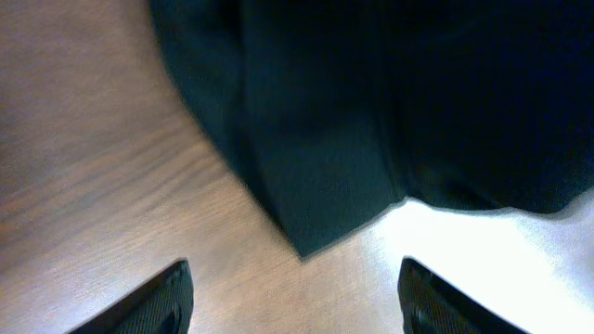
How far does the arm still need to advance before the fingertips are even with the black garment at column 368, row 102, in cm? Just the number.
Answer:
9.6
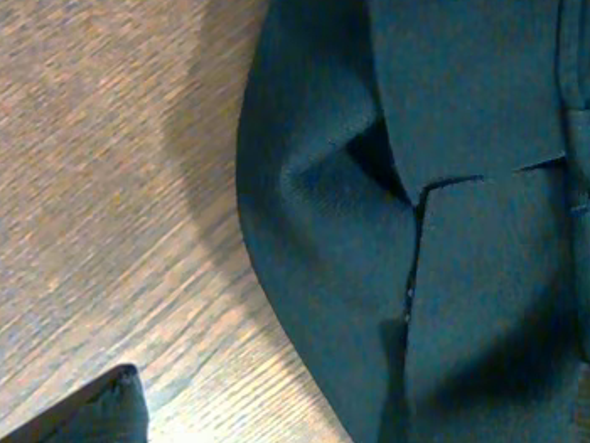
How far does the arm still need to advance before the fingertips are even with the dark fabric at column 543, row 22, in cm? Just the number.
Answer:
9.0
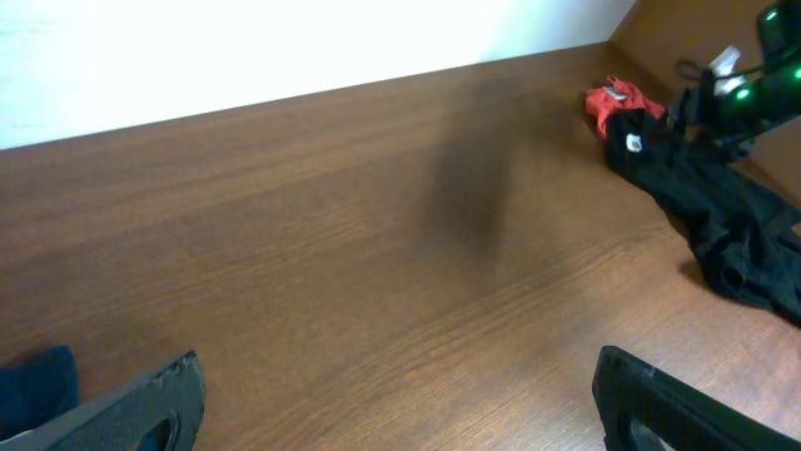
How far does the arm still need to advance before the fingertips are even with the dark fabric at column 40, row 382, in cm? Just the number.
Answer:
15.8
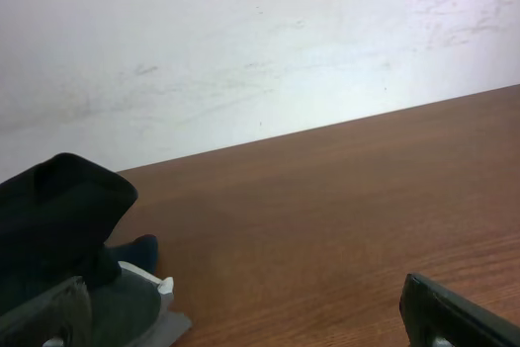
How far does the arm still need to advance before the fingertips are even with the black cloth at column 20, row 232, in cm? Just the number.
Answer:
9.0
